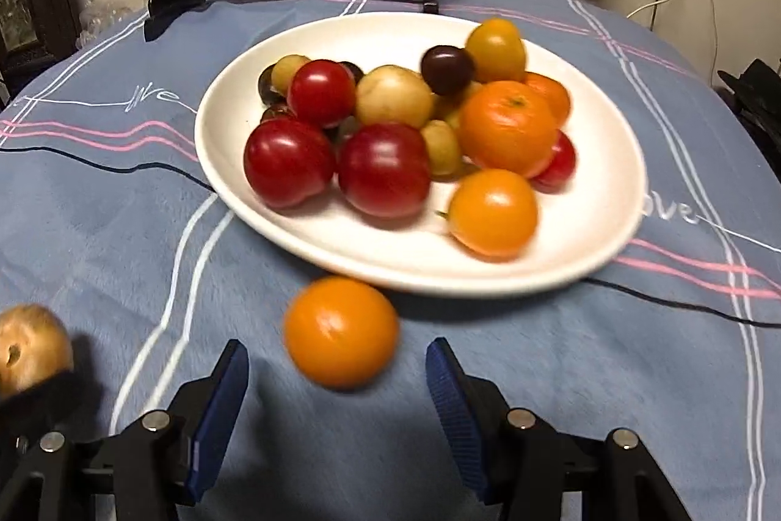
Would shoving the white plate @ (587, 223) rightward bring it closer to the middle of the picture?
Answer: No.
Shove the orange fruit @ (339, 325) away from the brownish-yellow fruit @ (30, 347): does it go left or right in this picture?
Answer: Right.
If you nudge a selection box from the brownish-yellow fruit @ (30, 347) to the orange fruit @ (339, 325) on this image using arrow keys, do you press right or left?
Answer: Right.
After turning this image 90 degrees to the right, is the white plate @ (587, 223) in the bottom or top half?
Answer: Bottom.
